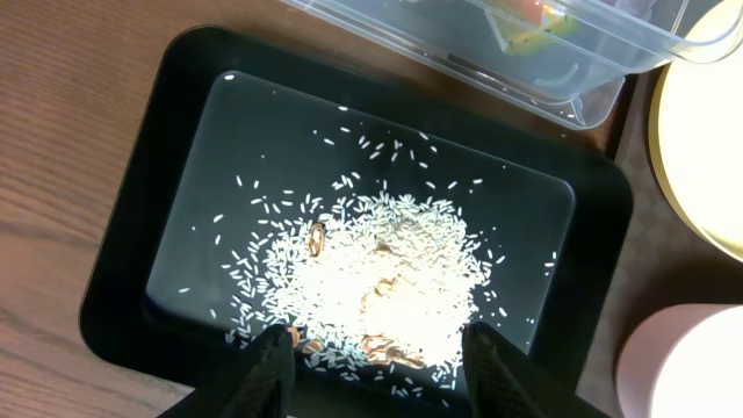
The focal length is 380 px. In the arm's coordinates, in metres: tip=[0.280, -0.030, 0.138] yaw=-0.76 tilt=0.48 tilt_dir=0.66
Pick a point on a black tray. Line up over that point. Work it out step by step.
Black tray: at (553, 195)
Going straight down, the gripper lands at: (354, 267)
Error right in the image ≈ 0.130 m
Error up in the image ≈ 0.048 m
Image right, in the arm's axes = (cos(yaw), sin(yaw)) = (cos(-0.76), sin(-0.76)) = (0.725, -0.689)
Image up, in the arm's axes = (-sin(yaw), cos(yaw)) = (0.689, 0.725)
Move = error right × image right + error up × image up = 0.130 × (0.725, -0.689) + 0.048 × (0.689, 0.725) = (0.127, -0.055) m
Goal = tip + move = (0.280, -0.030) + (0.127, -0.055) = (0.407, -0.085) m
Distance to move = √(0.127² + (-0.055)²) = 0.138 m
Lined up before the move (within 0.02 m)? 0.138 ≥ 0.02, so no
